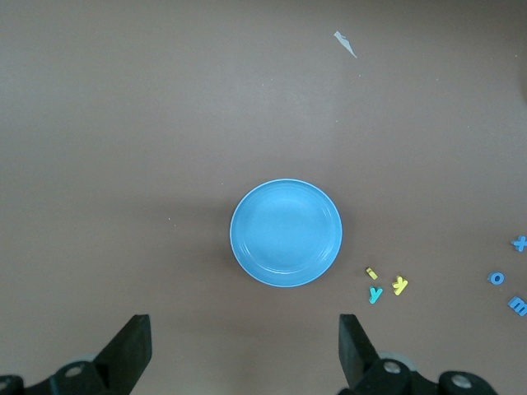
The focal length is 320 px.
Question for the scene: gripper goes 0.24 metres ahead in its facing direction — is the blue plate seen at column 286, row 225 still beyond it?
Yes
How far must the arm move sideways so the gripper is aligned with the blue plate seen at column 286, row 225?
It comes to 1.8 inches to the right.
